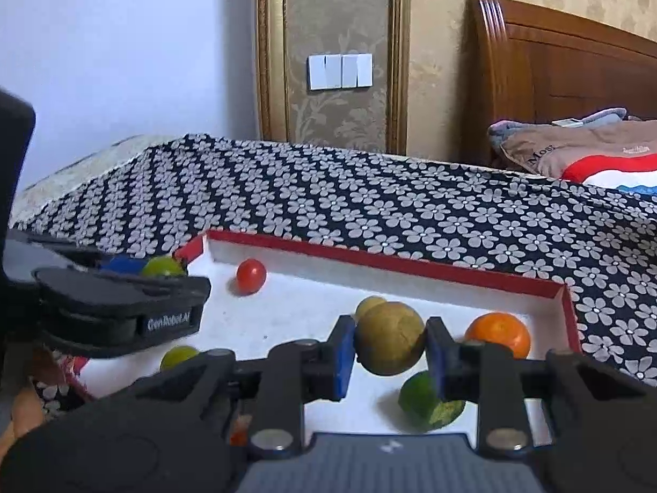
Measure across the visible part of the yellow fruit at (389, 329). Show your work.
True size ≈ 2.6 cm
Edges: (389, 302), (389, 375)
Size in pixels = 375 - 302 = 73 px
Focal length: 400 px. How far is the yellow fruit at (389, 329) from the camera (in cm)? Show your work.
Depth = focal length · true size / size in pixels = 400 · 2.6 / 73 = 14.2 cm
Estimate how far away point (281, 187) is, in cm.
53.5
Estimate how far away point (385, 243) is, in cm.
40.9
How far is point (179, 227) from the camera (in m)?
0.425
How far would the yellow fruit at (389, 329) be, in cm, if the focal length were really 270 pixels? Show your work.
Depth = focal length · true size / size in pixels = 270 · 2.6 / 73 = 9.6 cm
